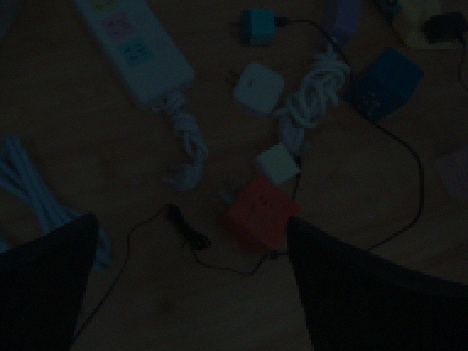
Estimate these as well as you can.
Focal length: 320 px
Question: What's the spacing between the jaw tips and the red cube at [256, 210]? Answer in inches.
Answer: 7.1

